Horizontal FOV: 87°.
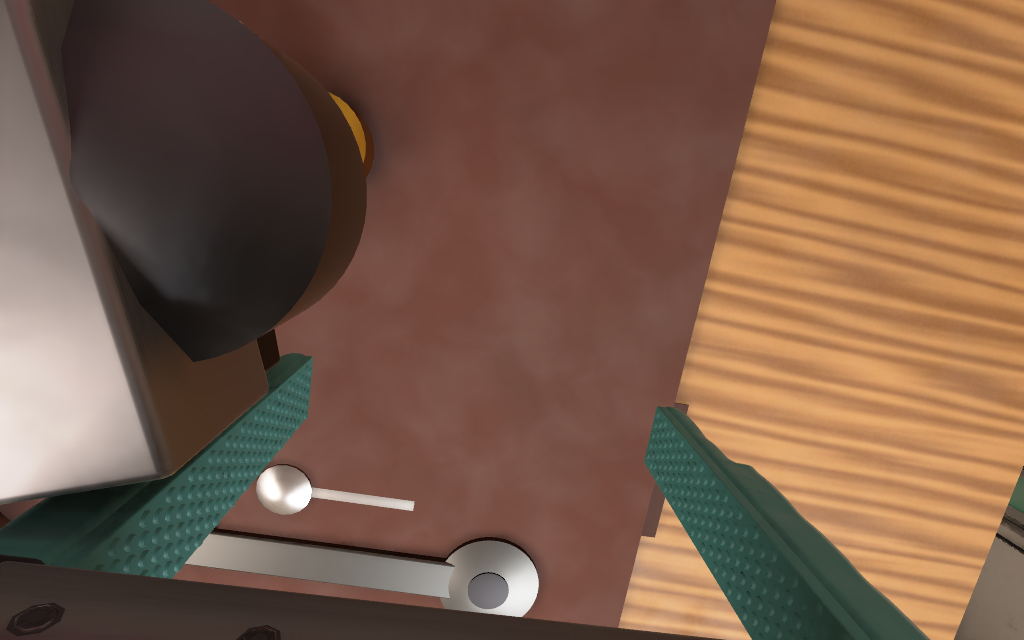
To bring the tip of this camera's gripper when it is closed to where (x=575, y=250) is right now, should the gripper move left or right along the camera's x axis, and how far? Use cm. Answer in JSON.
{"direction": "right", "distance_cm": 4.9}

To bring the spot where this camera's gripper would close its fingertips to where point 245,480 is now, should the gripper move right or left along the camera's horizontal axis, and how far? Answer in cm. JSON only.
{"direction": "left", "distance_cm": 6.3}

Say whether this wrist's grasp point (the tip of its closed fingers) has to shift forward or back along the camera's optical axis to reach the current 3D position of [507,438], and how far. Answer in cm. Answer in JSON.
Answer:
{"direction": "forward", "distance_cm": 15.4}

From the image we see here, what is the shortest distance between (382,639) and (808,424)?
37.6cm

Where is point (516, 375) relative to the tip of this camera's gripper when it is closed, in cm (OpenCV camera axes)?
(1.3, 0.1, 14.5)

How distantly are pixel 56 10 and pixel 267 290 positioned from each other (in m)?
0.046

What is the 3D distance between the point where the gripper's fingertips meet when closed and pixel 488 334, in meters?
0.141

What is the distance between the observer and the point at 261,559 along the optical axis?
0.365 m

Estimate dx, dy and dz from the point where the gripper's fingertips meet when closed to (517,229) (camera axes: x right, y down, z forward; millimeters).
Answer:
(14, -89, 125)

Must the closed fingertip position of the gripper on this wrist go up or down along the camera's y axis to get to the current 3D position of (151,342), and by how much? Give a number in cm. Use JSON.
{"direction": "up", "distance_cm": 3.1}

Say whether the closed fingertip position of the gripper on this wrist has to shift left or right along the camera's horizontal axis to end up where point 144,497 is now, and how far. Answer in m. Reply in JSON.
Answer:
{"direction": "left", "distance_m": 0.059}

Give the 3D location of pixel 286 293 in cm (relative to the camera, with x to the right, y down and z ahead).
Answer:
(-3.7, -0.4, 9.0)

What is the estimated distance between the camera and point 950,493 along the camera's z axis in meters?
0.386

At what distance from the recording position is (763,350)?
1.172ft

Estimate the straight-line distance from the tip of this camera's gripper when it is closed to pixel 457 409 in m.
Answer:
0.152

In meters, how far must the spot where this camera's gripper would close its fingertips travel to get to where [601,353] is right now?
0.160

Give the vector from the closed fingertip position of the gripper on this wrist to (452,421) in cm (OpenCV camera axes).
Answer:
(-2.9, 3.2, 15.0)

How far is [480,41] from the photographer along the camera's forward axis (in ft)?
1.007

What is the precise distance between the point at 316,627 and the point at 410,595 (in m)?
0.356

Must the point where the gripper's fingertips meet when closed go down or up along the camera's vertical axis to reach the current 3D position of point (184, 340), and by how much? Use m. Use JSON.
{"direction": "up", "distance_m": 0.031}
